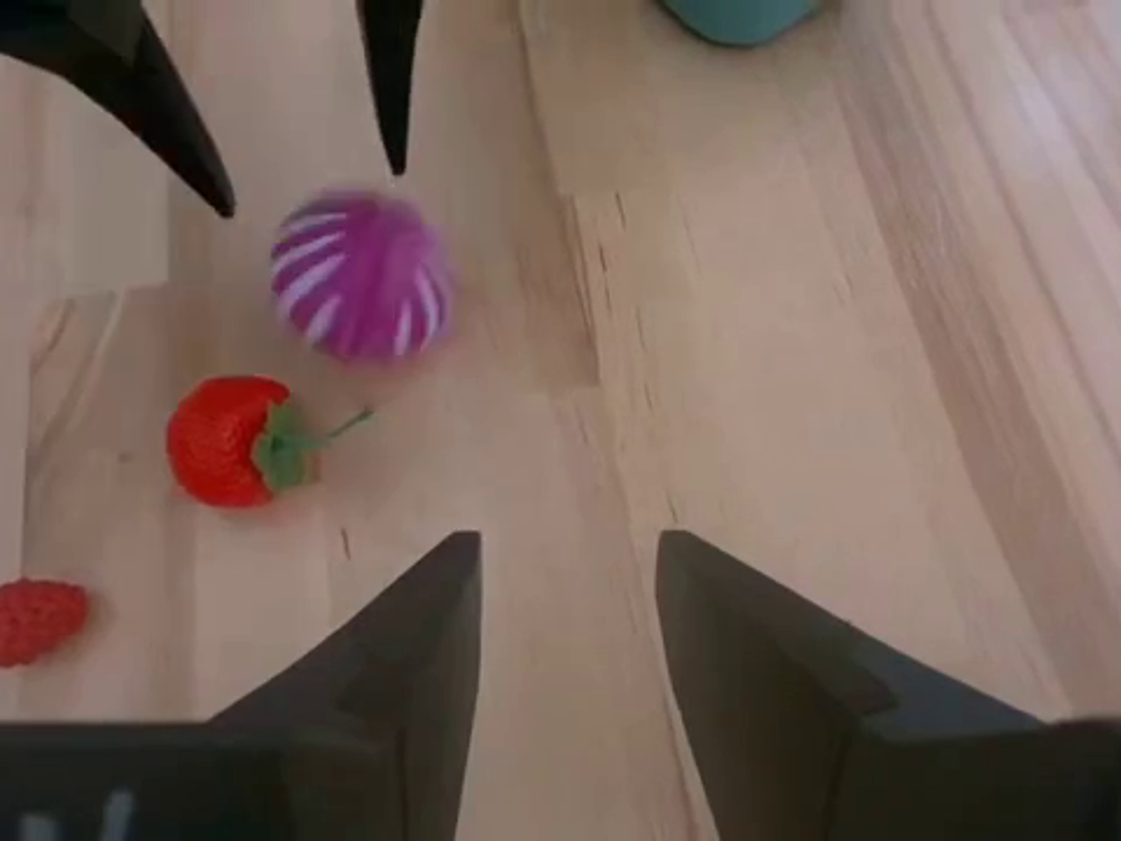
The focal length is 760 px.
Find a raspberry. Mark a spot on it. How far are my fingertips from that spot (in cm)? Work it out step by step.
Where the fingertips would meet: at (580, 555), depth ≈ 10.9 cm
Raspberry: at (29, 620), depth ≈ 20.4 cm
Ahead = object depth − fingertip depth = 20.4 − 10.9 = 9.5 cm
Right of the fingertips ≈ -14.0 cm
Down from the fingertips ≈ 3.4 cm
Straight-line distance = √(ahead² + right² + down²) = √(9.5² + (-14.0)² + 3.4²) = 17.3 cm
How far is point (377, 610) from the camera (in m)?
0.079
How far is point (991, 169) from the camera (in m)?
0.280
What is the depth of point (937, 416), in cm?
24.7
